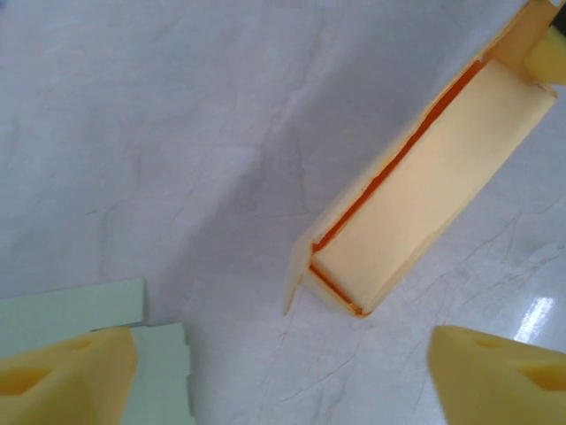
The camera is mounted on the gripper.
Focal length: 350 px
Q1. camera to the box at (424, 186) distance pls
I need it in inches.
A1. 6.4

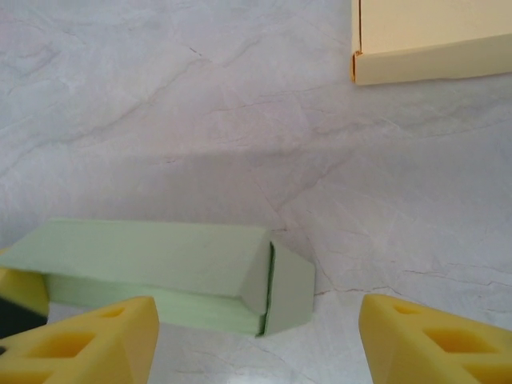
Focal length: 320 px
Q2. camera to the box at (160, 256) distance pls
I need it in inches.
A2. 5.6

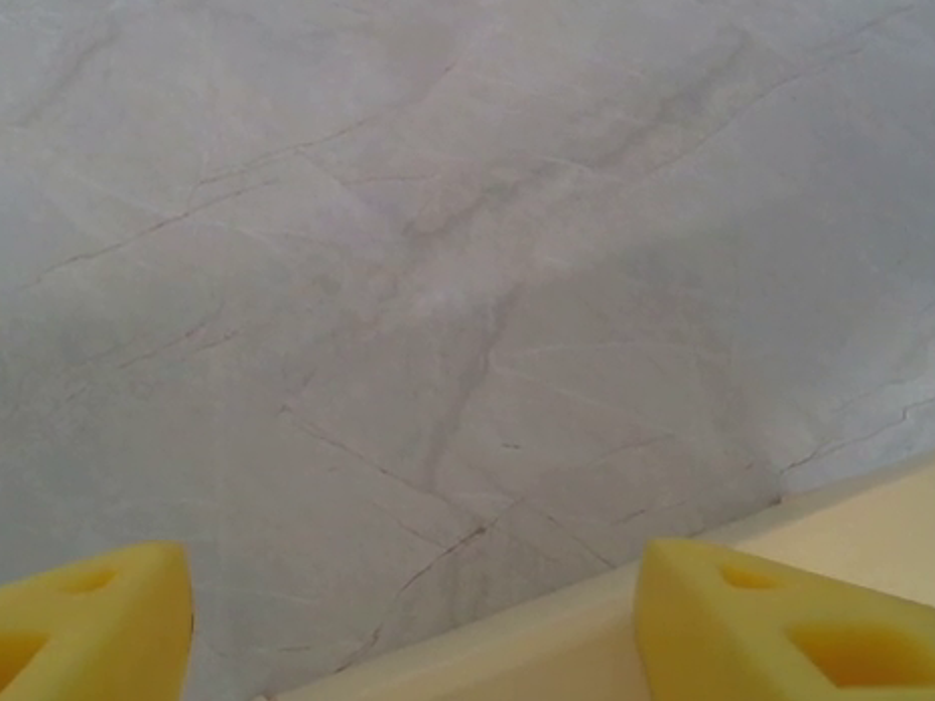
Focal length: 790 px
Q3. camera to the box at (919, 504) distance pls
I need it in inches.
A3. 4.4

